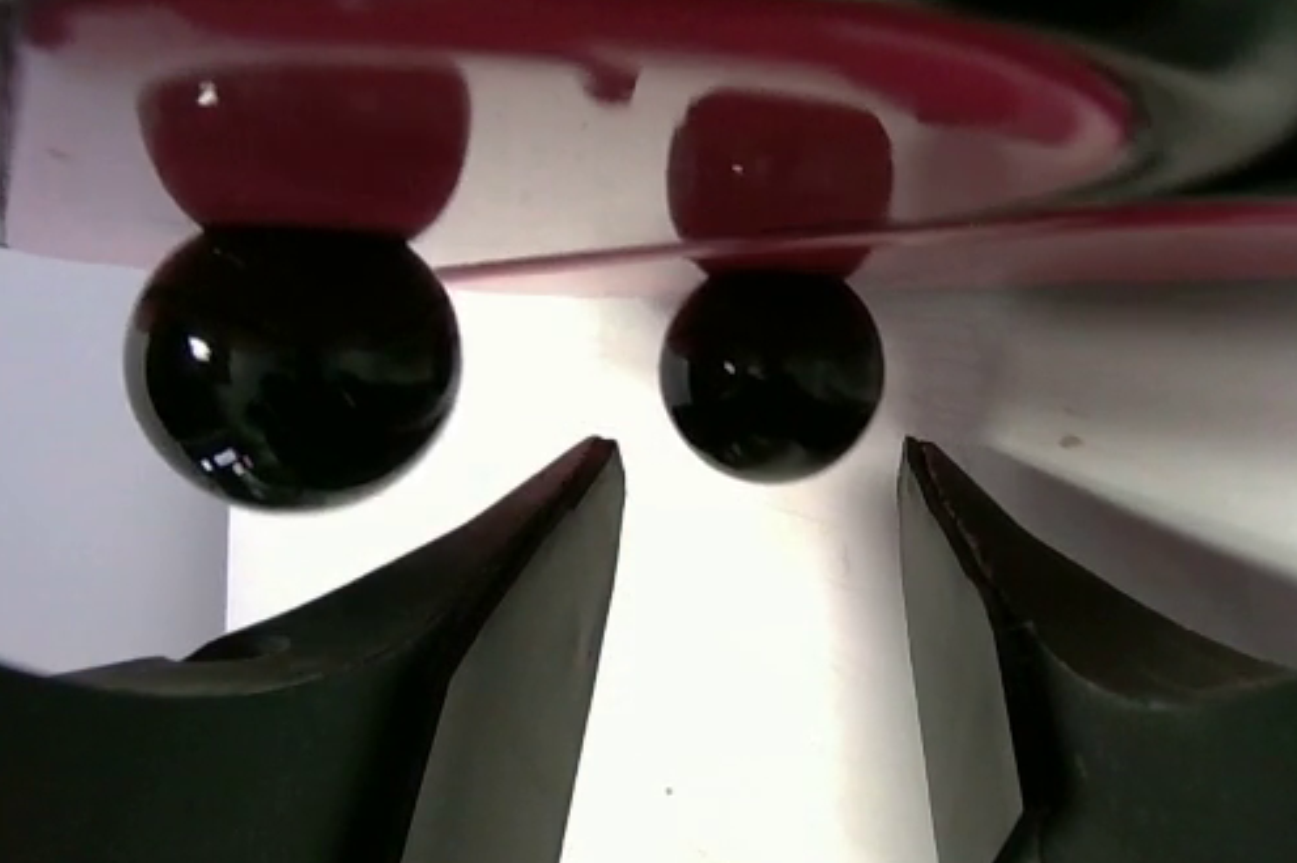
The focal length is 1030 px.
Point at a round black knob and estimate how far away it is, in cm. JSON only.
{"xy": [288, 351], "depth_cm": 9.2}
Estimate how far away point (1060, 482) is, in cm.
14.4
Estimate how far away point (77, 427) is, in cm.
64.6
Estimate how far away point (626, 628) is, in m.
0.239
